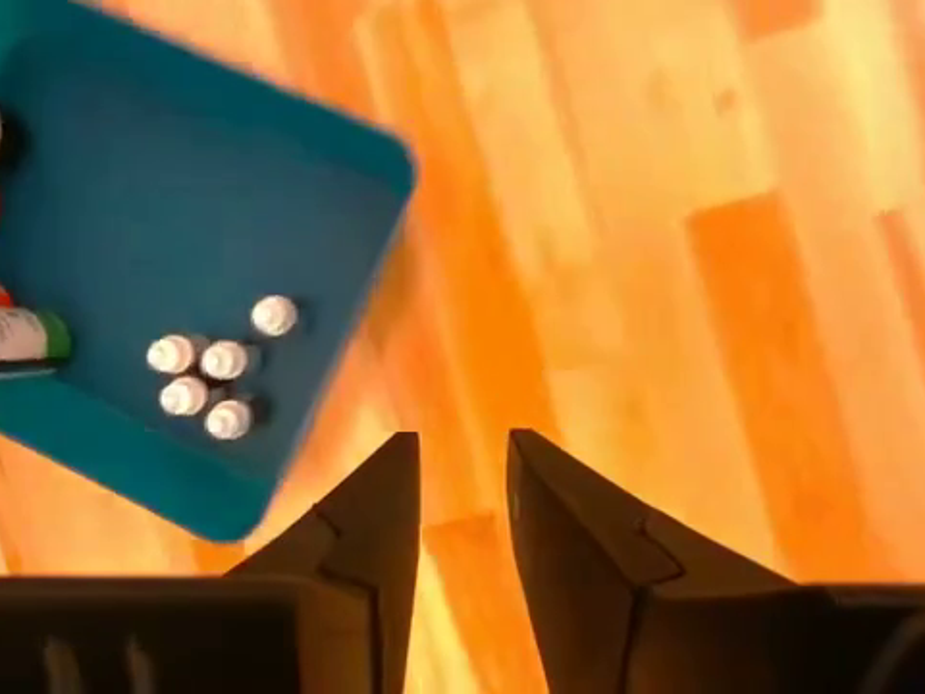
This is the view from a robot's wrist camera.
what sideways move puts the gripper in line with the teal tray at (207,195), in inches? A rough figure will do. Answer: About 5 inches to the left.
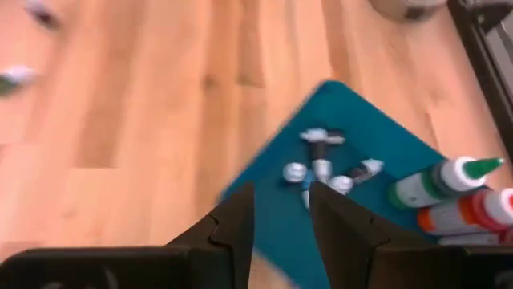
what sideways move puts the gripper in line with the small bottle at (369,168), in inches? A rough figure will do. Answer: About 5 inches to the right.
